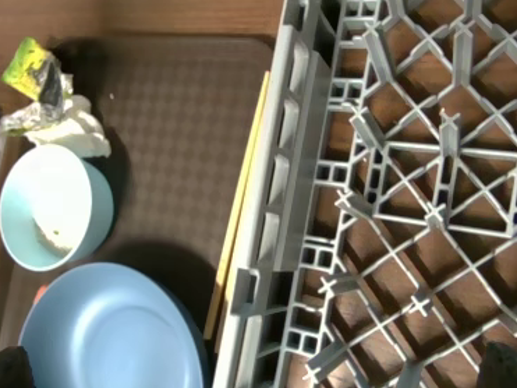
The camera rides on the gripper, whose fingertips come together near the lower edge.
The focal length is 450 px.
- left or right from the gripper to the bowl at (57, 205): left
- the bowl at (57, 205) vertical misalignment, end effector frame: 108 mm down
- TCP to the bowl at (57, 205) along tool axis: 349 mm
